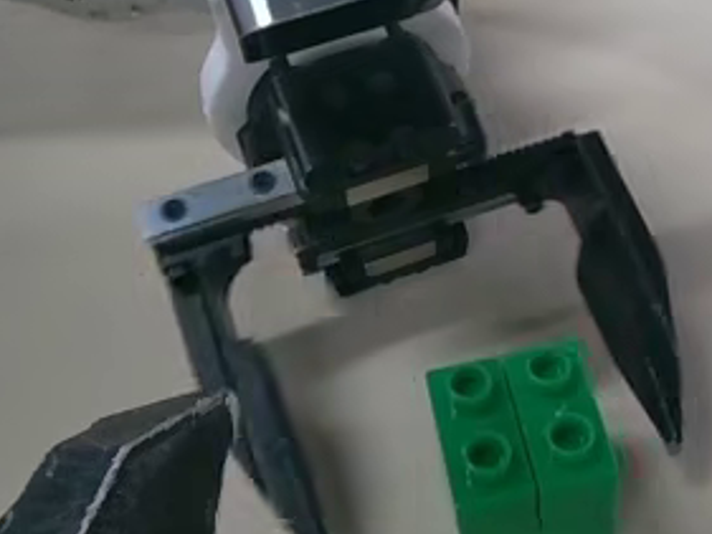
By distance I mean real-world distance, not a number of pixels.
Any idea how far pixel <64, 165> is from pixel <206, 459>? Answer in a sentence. The 3D distance between pixel <64, 165> and pixel <206, 459> comes to 22.3 centimeters.
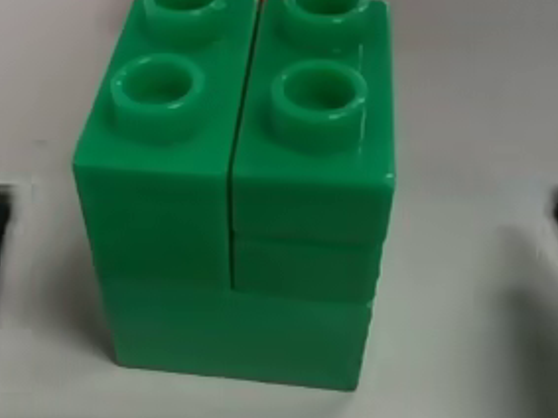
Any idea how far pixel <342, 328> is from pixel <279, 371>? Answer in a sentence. The 3D distance between pixel <342, 328> and pixel <279, 371> comes to 1.2 centimeters.
